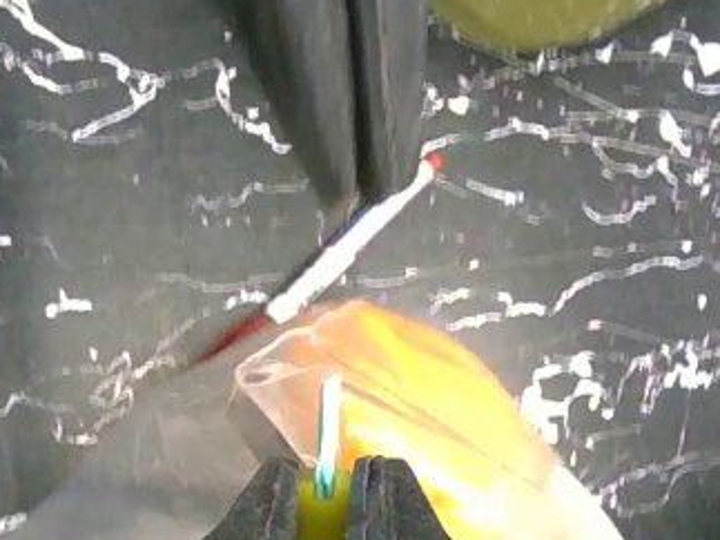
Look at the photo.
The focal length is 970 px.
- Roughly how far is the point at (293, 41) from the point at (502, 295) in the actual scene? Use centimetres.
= 30.6
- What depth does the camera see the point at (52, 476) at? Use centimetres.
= 33.9
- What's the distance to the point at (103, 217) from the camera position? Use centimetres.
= 36.4
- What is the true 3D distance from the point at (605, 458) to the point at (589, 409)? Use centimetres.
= 2.2
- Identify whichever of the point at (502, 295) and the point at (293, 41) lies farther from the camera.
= point at (502, 295)
